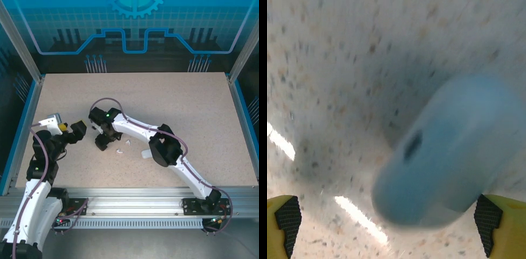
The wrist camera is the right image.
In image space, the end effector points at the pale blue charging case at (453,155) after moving up.
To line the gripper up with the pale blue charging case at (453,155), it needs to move 2.5 cm to the right.
